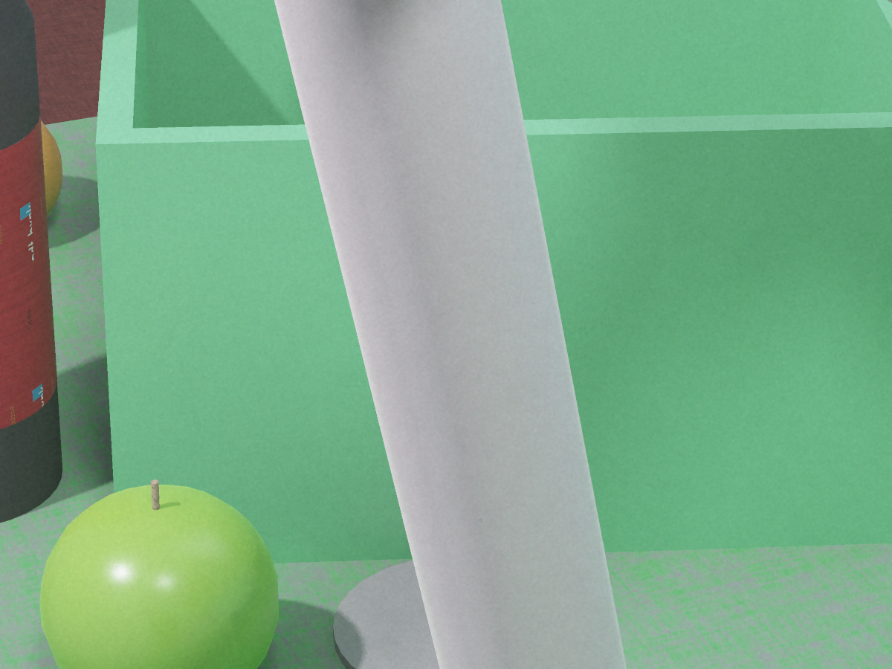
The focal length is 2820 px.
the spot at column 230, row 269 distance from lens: 96.8 cm.
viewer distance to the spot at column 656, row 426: 101.2 cm.
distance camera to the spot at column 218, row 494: 101.2 cm.
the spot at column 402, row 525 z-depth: 102.5 cm.
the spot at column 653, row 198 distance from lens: 96.7 cm.
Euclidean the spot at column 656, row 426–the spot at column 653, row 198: 9.2 cm.
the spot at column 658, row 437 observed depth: 101.5 cm.
